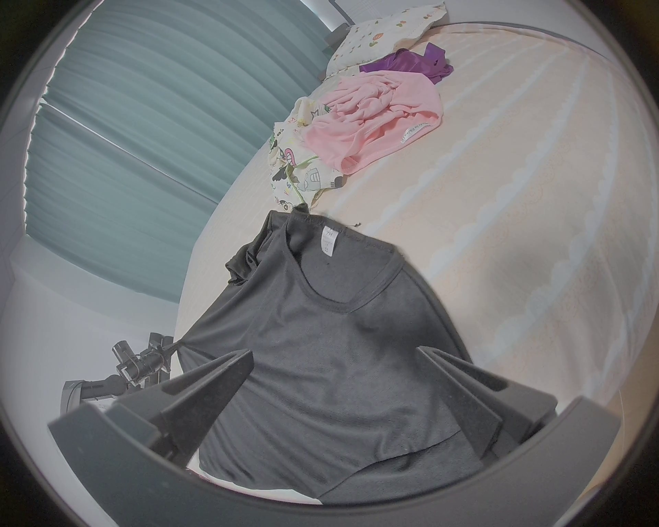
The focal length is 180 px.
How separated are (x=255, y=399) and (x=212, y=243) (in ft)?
2.312

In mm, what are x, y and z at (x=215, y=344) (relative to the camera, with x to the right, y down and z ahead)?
(-229, 162, 302)

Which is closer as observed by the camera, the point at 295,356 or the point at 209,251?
the point at 295,356

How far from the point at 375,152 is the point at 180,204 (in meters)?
1.790

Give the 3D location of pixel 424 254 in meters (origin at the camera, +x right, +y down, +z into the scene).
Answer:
(0.084, -0.008, 0.146)

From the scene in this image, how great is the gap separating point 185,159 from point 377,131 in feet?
5.276

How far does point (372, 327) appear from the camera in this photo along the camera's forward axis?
147 millimetres

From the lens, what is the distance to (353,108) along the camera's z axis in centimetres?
25.0

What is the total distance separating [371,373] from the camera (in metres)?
0.128

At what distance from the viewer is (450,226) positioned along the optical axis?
138 mm

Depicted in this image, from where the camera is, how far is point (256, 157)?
0.882 m

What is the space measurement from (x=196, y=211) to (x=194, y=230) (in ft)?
0.726

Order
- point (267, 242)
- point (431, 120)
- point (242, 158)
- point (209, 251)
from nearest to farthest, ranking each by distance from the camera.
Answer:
point (431, 120), point (267, 242), point (209, 251), point (242, 158)

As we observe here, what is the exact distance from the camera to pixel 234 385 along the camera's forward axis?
70 millimetres

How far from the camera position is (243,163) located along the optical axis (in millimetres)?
1283

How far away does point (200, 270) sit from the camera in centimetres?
70.2

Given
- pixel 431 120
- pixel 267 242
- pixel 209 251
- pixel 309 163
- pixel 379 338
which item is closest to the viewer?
pixel 379 338

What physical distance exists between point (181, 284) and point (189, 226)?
3.024ft

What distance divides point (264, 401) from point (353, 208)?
0.273 meters

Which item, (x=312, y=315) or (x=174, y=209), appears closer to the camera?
(x=312, y=315)

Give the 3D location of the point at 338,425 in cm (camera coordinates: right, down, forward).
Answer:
(0.9, 14.3, 12.4)

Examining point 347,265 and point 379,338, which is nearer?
point 379,338

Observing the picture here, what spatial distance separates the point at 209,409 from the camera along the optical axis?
5.1 cm
